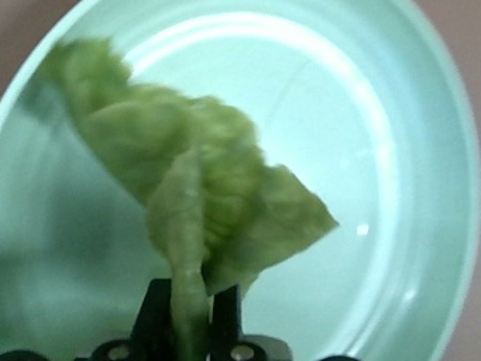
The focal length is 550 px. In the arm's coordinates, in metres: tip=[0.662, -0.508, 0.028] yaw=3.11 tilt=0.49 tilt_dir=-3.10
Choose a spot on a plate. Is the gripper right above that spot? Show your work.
Plate: pixel (277, 24)
Going straight down, the gripper lands at: (158, 296)
Offset right in the picture ≈ 0.043 m
Offset up in the picture ≈ 0.095 m
Picture right, in the arm's axes = (cos(yaw), sin(yaw)) = (cos(3.11), sin(3.11)) = (-1.000, 0.032)
Picture up, in the arm's axes = (-sin(yaw), cos(yaw)) = (-0.032, -1.000)
Move = offset right · picture right + offset up · picture up = 0.043 · (-1.000, 0.032) + 0.095 · (-0.032, -1.000) = (-0.046, -0.094) m
Goal = tip + move = (0.662, -0.508) + (-0.046, -0.094) = (0.616, -0.602) m
Distance to move = √((-0.046)² + (-0.094)²) = 0.105 m
Lined up (within 0.02 m)? 0.105 ≥ 0.02, so no
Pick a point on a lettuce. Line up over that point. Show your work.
Lettuce: pixel (227, 216)
Going straight down, the gripper lands at: (158, 296)
Offset right in the picture ≈ 0.001 m
Offset up in the picture ≈ 0.038 m
Picture right, in the arm's axes = (cos(yaw), sin(yaw)) = (cos(3.11), sin(3.11)) = (-1.000, 0.032)
Picture up, in the arm's axes = (-sin(yaw), cos(yaw)) = (-0.032, -1.000)
Move = offset right · picture right + offset up · picture up = 0.001 · (-1.000, 0.032) + 0.038 · (-0.032, -1.000) = (-0.002, -0.038) m
Goal = tip + move = (0.662, -0.508) + (-0.002, -0.038) = (0.660, -0.546) m
Distance to move = √((-0.002)² + (-0.038)²) = 0.038 m
Lined up to begin with (within 0.02 m)? 0.038 ≥ 0.02, so no
